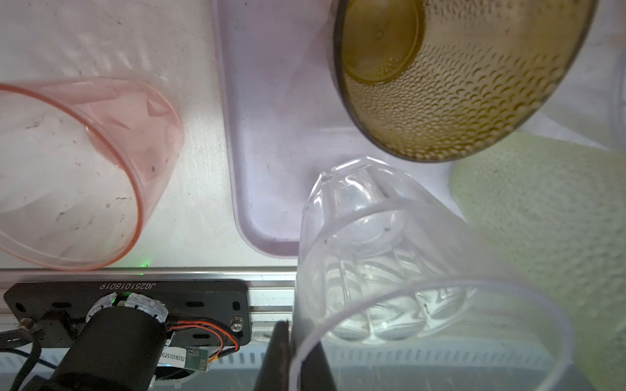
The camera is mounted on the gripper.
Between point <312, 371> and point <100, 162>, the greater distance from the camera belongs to point <100, 162>.
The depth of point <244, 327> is 239 mm.
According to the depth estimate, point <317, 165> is 180 mm from the camera.
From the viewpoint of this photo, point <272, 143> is 169 mm away.
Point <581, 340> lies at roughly 101 mm from the camera.
